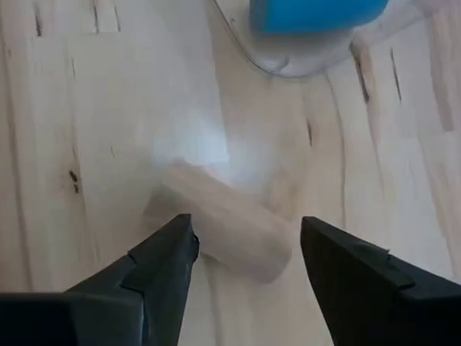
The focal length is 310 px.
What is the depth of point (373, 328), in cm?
6.6
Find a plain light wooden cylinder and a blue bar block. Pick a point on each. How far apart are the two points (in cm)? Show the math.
Plain light wooden cylinder: at (244, 234), depth ≈ 14.4 cm
Blue bar block: at (284, 17), depth ≈ 14.0 cm
Gap across the image ≈ 10.0 cm
Depth gap = 14.4 − 14.0 = 0.4 cm
Straight-line distance = √(gap across the image² + depth gap²) = √(10.0² + 0.4²) = 10.0 cm
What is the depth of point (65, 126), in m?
0.147
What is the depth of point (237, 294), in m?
0.152
